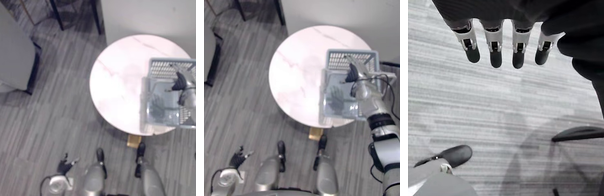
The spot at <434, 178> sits 22 centimetres from the camera.
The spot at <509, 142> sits 60 centimetres from the camera.
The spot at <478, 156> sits 55 centimetres from the camera.
